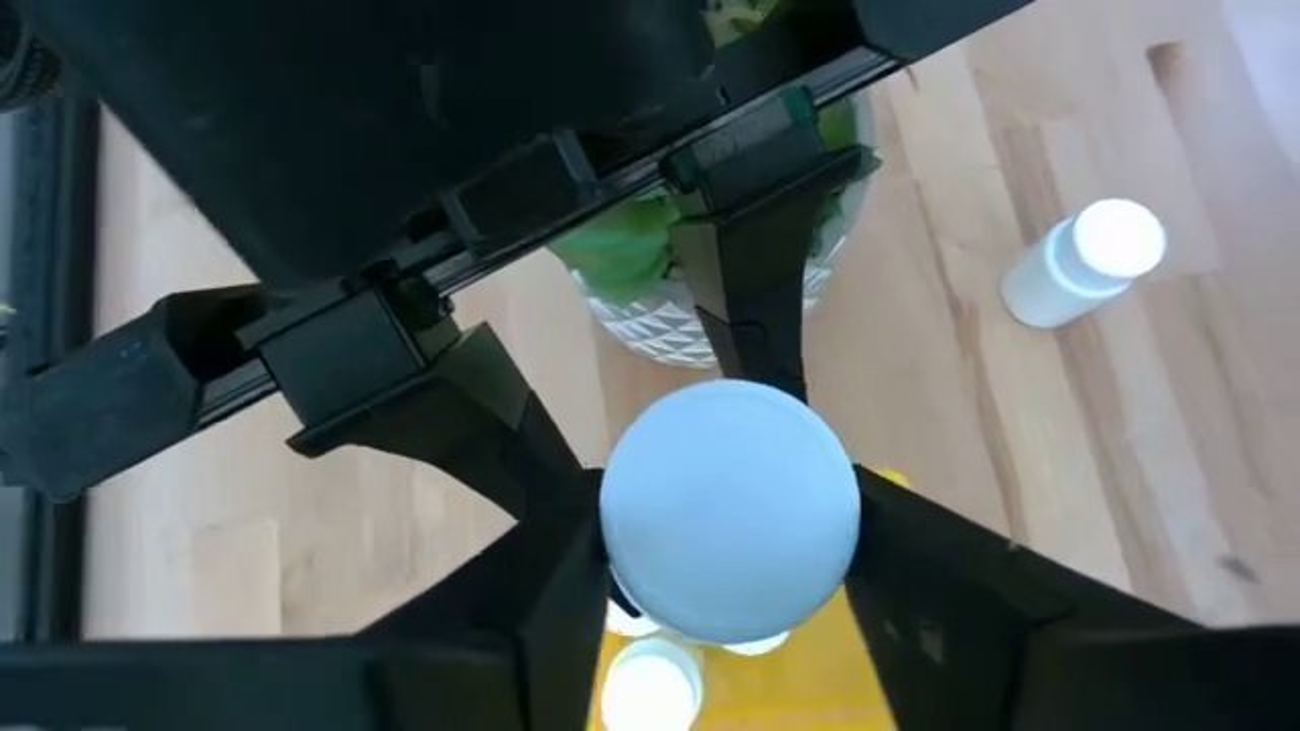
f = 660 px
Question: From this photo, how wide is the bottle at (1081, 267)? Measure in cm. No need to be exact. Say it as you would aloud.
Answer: four centimetres

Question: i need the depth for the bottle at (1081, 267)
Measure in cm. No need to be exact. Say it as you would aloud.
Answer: twenty-eight centimetres

